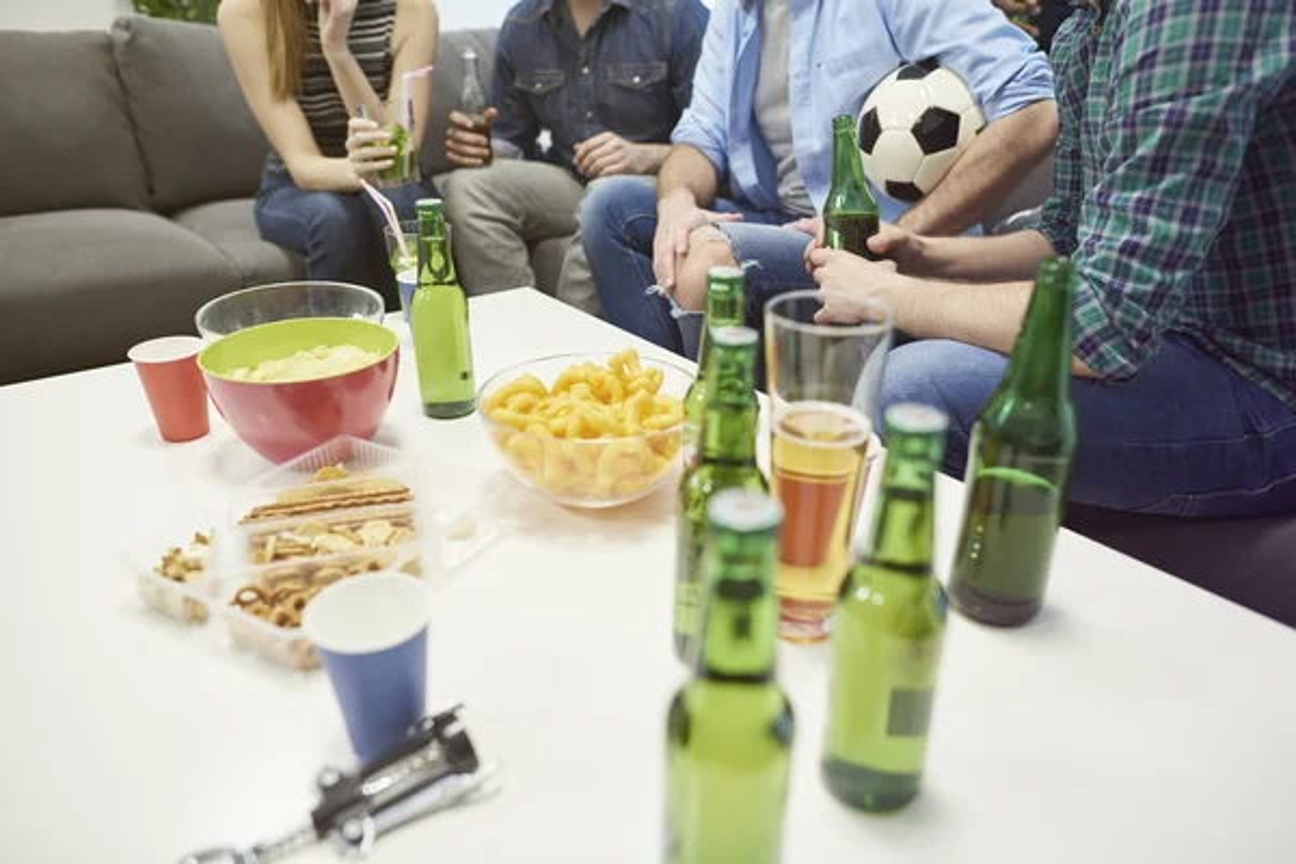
[request] Would a ruler show the green glass beer bottle seen at (888, 629) as wider than 9.8 cm?
[reply] No.
[request] Before I do anything, I need to know how wide the glass of beer is. I need it in cm.
[reply] 6.7 cm.
[request] What's the real length of the green glass beer bottle seen at (888, 629), longest dimension? I need it in cm.
[reply] 22.5 cm.
[request] What's the biggest dimension of the glass of beer? I need it in cm.
[reply] 22.2 cm.
[request] Between the green glass beer bottle seen at (888, 629) and the sofa cushion seen at (186, 113), which is nearer the lens?
[reply] The green glass beer bottle.
